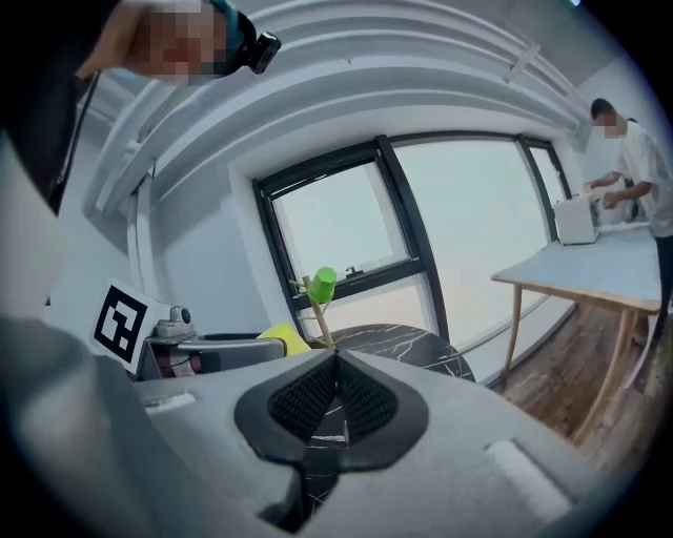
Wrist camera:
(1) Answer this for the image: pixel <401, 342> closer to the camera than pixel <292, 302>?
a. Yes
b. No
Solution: a
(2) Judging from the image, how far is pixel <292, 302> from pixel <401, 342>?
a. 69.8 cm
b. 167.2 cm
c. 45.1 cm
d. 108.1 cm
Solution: a
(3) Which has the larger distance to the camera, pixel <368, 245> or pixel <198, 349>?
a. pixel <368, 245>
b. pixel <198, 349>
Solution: a
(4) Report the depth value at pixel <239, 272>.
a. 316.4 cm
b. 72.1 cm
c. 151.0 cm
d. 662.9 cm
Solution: b
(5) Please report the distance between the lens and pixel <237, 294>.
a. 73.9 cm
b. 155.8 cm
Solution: a
